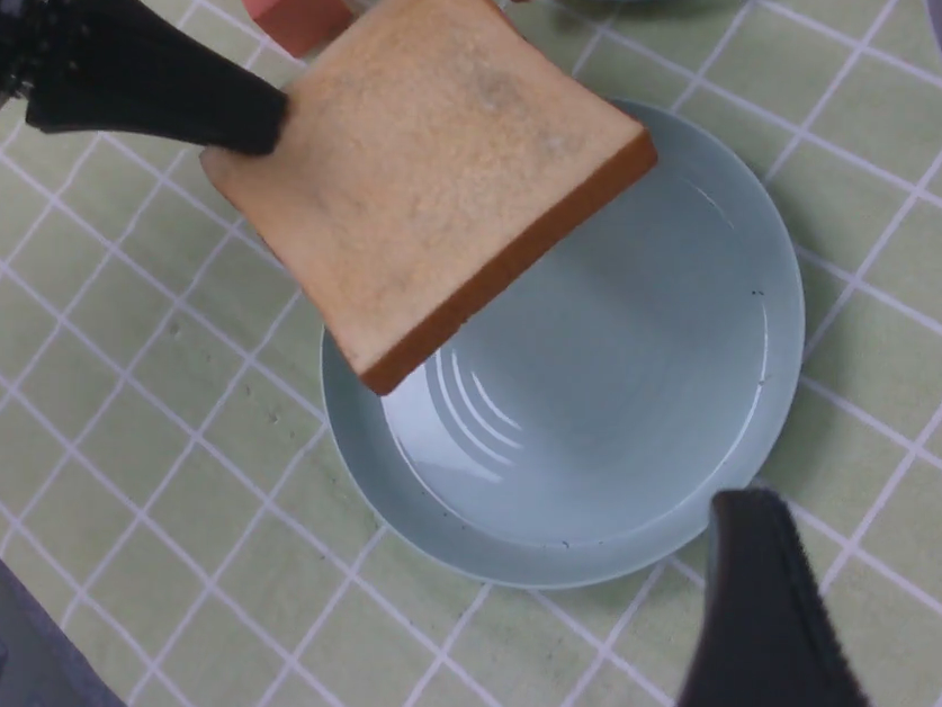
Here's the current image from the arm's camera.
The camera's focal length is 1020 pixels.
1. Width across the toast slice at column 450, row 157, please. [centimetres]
approx. 10.9 cm
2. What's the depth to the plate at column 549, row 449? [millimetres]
approx. 384 mm
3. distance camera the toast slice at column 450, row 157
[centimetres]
approx. 33.4 cm
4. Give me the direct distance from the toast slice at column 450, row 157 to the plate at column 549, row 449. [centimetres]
approx. 11.9 cm
